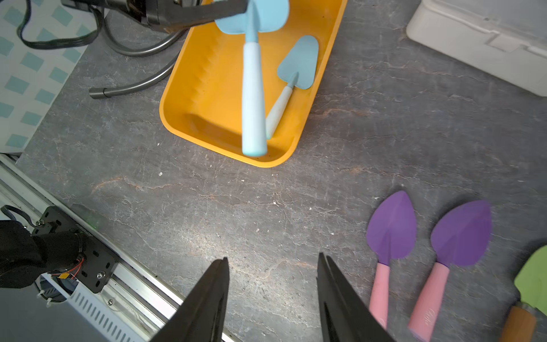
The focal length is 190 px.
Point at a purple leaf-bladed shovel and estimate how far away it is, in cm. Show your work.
Location: (460, 235)
Edges: (410, 318), (483, 200)
Size in pixels = √((483 − 410)² + (318 − 200)²) = 139 px
Actual size ≈ 20.2 cm
Depth = focal length × actual size / size in pixels = 190 × 20.2 / 139 = 27.6 cm
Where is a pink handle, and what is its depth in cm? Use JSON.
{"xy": [430, 299], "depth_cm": 27.5}
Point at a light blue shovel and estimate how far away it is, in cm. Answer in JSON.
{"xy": [265, 17], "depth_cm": 19.2}
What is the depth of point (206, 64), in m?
0.397
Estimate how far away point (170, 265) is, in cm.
35.8
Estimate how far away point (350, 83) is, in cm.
36.8
